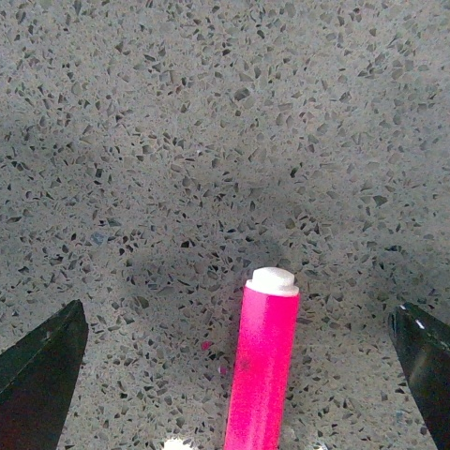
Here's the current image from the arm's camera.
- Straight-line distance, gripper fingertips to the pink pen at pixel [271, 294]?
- 12 millimetres
